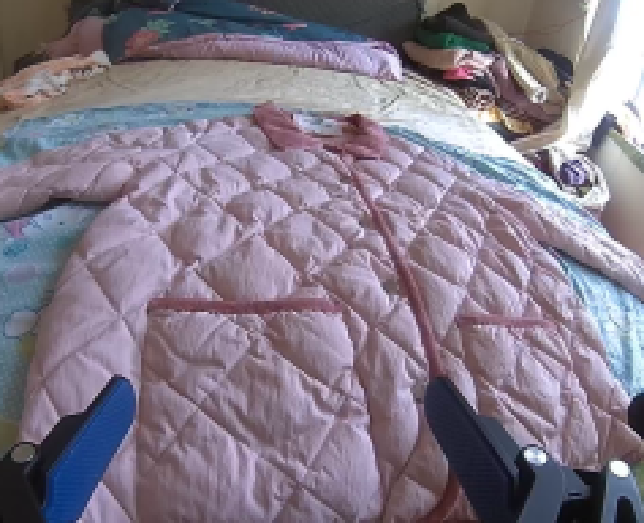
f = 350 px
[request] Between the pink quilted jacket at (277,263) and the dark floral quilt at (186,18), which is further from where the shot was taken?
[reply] Looks like the dark floral quilt.
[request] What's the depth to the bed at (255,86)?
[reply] It's about 876mm away.
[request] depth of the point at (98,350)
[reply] The point at (98,350) sits about 191mm away.
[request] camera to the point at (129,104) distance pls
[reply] 654mm.
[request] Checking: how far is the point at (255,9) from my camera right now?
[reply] Roughly 1286mm from the viewpoint.
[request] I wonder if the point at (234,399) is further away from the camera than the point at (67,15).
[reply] no
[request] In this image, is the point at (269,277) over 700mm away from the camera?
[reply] no
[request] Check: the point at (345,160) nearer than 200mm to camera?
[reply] no
